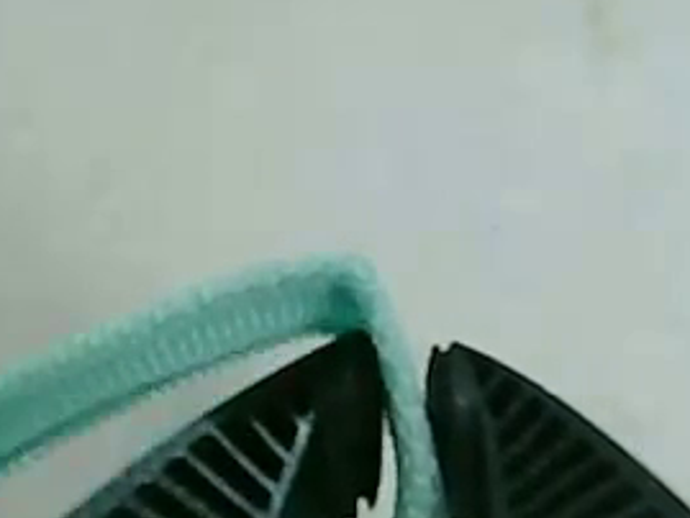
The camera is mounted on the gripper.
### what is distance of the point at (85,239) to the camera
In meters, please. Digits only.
0.338

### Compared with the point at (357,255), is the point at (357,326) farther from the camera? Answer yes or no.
No.

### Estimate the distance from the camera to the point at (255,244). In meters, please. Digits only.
0.332

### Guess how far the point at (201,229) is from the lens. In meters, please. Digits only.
0.336

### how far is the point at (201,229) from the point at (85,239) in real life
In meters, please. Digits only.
0.033

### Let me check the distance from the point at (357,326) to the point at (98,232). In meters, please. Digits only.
0.205

